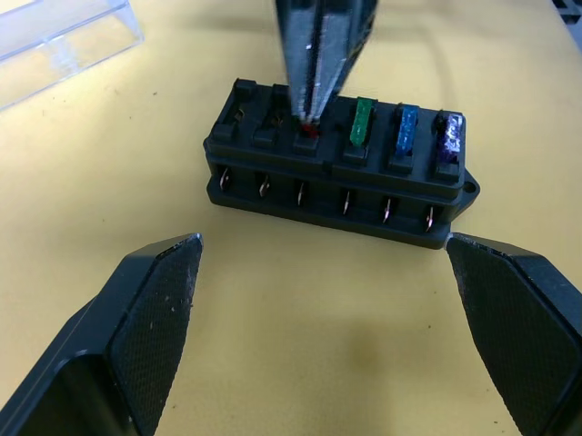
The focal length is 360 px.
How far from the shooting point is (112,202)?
0.495ft

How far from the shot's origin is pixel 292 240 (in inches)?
5.59

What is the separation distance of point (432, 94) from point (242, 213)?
113mm

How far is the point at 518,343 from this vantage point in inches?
2.73

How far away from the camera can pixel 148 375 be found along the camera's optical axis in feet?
0.22

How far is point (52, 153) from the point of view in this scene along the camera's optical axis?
166 mm

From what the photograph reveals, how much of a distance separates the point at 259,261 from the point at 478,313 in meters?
0.08

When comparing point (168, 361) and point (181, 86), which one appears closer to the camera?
point (168, 361)

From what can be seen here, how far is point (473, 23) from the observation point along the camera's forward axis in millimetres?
210

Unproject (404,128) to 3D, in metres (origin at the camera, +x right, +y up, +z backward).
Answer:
(0.039, 0.031, -0.124)

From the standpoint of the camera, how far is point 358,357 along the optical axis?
116 mm

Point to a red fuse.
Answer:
(310, 131)

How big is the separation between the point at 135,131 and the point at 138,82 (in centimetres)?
3.5

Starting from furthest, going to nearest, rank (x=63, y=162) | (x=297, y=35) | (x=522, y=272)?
(x=63, y=162), (x=297, y=35), (x=522, y=272)

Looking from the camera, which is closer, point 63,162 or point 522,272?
point 522,272

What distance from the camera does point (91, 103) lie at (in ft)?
0.60

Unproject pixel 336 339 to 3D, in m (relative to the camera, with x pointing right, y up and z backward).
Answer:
(0.015, -0.040, -0.120)

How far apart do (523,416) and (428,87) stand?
0.16m
